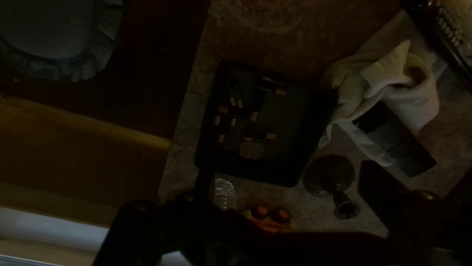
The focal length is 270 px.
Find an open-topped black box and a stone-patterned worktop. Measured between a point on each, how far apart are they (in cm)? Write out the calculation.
Open-topped black box: at (290, 115), depth ~ 43.3 cm
Stone-patterned worktop: at (254, 40), depth ~ 38.5 cm
Offset in the image plane ~ 11.8 cm
Depth offset = 43.3 - 38.5 = 4.8 cm
Total distance = sqrt(offset in the image plane**2 + depth offset**2) = sqrt(11.8**2 + 4.8**2) = 12.7 cm
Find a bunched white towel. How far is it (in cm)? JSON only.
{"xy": [398, 97], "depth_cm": 36.1}
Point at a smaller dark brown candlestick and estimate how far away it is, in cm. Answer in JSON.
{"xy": [328, 175], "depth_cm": 47.9}
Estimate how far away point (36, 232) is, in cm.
58.4
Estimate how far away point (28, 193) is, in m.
0.63
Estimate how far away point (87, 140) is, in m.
0.90
